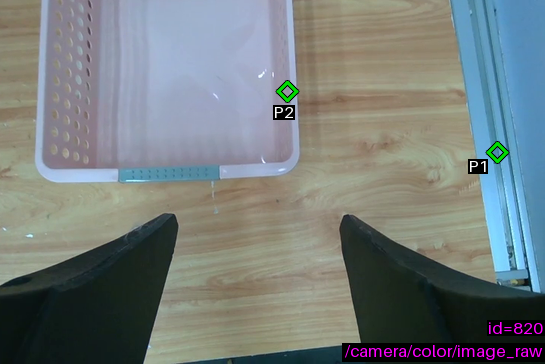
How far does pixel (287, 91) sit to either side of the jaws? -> 2.0 centimeters right.
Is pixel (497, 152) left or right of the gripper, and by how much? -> 28.1 centimeters right.
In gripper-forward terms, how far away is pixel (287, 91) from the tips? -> ~16.0 centimeters.
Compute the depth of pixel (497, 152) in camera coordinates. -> ~39.2 centimeters.
